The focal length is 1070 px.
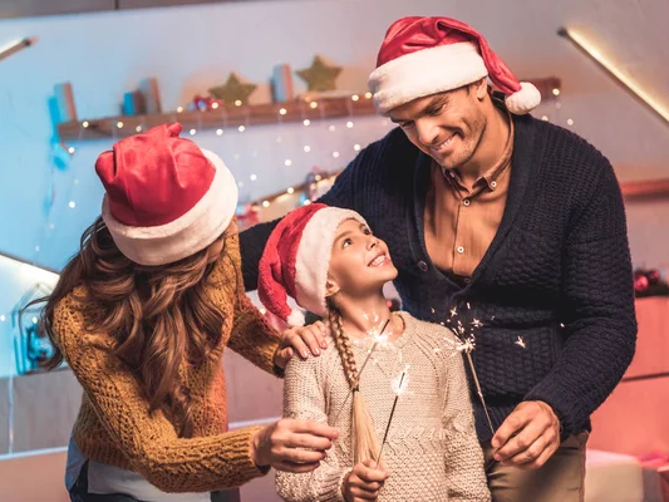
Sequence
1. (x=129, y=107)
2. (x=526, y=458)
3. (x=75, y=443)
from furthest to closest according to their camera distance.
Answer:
(x=129, y=107), (x=75, y=443), (x=526, y=458)

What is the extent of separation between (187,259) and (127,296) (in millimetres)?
132

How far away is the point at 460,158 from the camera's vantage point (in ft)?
6.73

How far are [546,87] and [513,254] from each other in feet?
9.38

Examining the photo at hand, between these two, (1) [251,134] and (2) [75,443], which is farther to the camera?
(1) [251,134]

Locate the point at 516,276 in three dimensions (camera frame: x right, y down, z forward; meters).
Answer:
(0.35, 0.05, 2.08)

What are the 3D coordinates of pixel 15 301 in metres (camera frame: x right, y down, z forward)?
(-1.32, 0.21, 4.40)

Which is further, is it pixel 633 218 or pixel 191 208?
pixel 633 218

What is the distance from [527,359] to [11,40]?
3147 millimetres

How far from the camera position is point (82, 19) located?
451 cm

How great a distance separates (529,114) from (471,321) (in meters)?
0.45

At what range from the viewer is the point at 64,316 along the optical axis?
1.90 metres

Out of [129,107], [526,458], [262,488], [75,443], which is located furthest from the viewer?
[129,107]

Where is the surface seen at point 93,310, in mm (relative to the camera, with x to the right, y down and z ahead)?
(-436, 108, 1921)

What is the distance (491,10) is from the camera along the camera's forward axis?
15.9 ft

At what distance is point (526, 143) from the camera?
214cm

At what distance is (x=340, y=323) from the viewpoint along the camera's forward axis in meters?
2.05

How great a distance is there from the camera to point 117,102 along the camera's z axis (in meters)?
4.51

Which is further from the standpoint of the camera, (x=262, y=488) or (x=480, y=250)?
(x=262, y=488)

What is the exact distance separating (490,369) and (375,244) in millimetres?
342

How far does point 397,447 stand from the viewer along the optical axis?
6.21 ft

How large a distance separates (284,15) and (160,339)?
119 inches

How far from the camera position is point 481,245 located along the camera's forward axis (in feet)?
6.97
